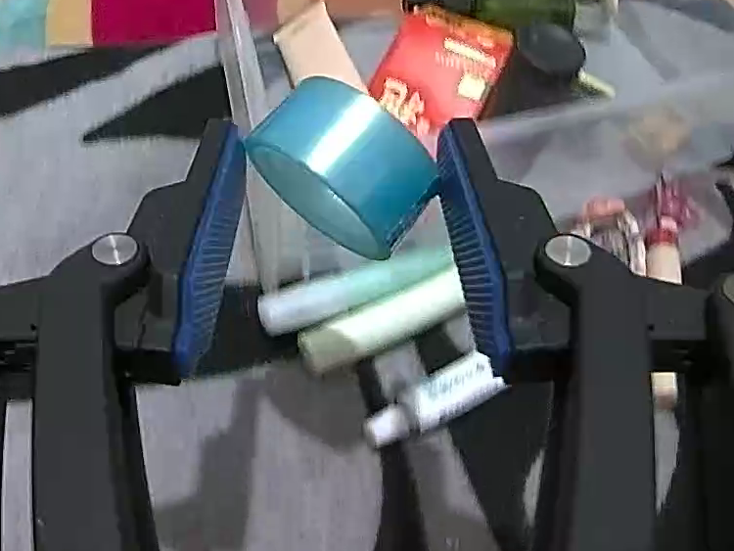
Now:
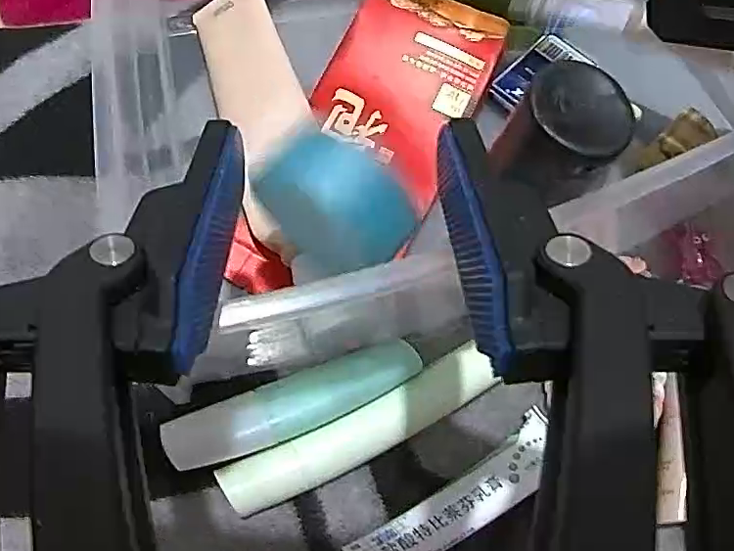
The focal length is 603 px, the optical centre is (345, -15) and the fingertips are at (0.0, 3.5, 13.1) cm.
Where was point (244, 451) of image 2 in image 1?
[323, 315]
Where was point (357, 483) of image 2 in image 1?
[406, 354]
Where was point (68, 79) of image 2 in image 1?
[180, 75]
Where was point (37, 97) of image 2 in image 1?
[156, 87]
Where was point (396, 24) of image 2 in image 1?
[430, 36]
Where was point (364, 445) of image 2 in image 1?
[413, 319]
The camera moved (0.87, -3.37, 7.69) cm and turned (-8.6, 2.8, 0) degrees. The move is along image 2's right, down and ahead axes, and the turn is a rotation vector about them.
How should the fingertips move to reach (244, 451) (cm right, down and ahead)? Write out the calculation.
Same point in image 1: (323, 315)
Lens distortion: too large to triangulate
Depth by eye ≈ 11.3 cm
Right of the camera ≈ -2.5 cm
Down from the camera ≈ 11.4 cm
Offset = (right, down, depth) - fingertips = (-2.5, 11.4, 11.3) - (0.0, 3.5, 13.1) = (-2.5, 7.9, -1.8) cm
Would closing now pinch that exact spot? no
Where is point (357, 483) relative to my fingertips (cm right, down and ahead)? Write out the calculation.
Same point in image 1: (406, 354)
Lens distortion: too large to triangulate
Depth by eye ≈ 12.1 cm
Right of the camera ≈ 0.3 cm
Down from the camera ≈ 13.4 cm
Offset = (right, down, depth) - fingertips = (0.3, 13.4, 12.1) - (0.0, 3.5, 13.1) = (0.3, 9.9, -1.0) cm
Would closing now pinch that exact spot? no
